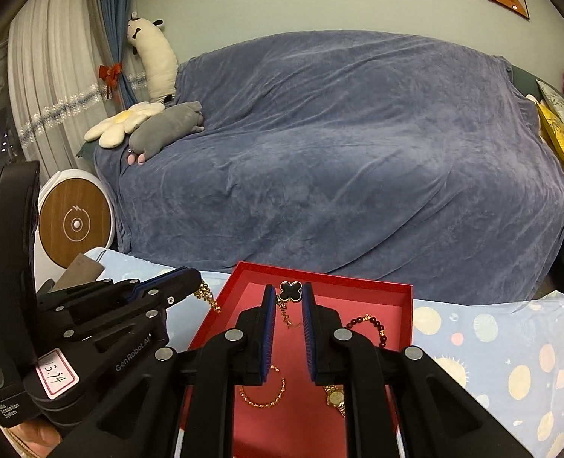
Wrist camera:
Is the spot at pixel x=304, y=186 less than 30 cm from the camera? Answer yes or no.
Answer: no
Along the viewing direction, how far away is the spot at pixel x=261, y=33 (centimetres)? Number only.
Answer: 102.8
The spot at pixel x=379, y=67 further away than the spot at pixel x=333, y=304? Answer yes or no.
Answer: yes
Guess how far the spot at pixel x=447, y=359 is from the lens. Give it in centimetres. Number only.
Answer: 20.1
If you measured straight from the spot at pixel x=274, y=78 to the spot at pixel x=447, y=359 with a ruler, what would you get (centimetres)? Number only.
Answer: 117.0
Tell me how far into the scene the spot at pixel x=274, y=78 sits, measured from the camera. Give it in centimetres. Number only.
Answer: 93.2
